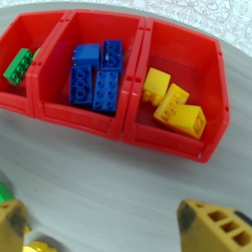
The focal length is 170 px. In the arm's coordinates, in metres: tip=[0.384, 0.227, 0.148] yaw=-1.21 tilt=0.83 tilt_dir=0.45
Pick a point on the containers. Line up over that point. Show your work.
Containers: at (122, 128)
Where the gripper would land: (116, 198)
Error right in the picture ≈ 0.010 m
Error up in the picture ≈ 0.082 m
Picture right, in the arm's axes = (cos(yaw), sin(yaw)) = (cos(-1.21), sin(-1.21)) = (0.353, -0.936)
Picture up, in the arm's axes = (-sin(yaw), cos(yaw)) = (0.936, 0.353)
Move = error right · picture right + error up · picture up = 0.010 · (0.353, -0.936) + 0.082 · (0.936, 0.353) = (0.080, 0.020) m
New position = tip + move = (0.384, 0.227) + (0.080, 0.020) = (0.464, 0.247) m
Distance to move = √(0.080² + 0.020²) = 0.082 m
Lined up to begin with (within 0.02 m)? 0.082 ≥ 0.02, so no
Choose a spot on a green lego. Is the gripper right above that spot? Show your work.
Green lego: at (18, 66)
Where the gripper would land: (116, 198)
Error right in the picture ≈ -0.161 m
Error up in the picture ≈ 0.204 m
Picture right, in the arm's axes = (cos(yaw), sin(yaw)) = (cos(-1.21), sin(-1.21)) = (0.353, -0.936)
Picture up, in the arm's axes = (-sin(yaw), cos(yaw)) = (0.936, 0.353)
Move = error right · picture right + error up · picture up = -0.161 · (0.353, -0.936) + 0.204 · (0.936, 0.353) = (0.134, 0.223) m
New position = tip + move = (0.384, 0.227) + (0.134, 0.223) = (0.518, 0.450) m
Distance to move = √(0.134² + 0.223²) = 0.260 m
Lined up (within 0.02 m)? 0.260 ≥ 0.02, so no
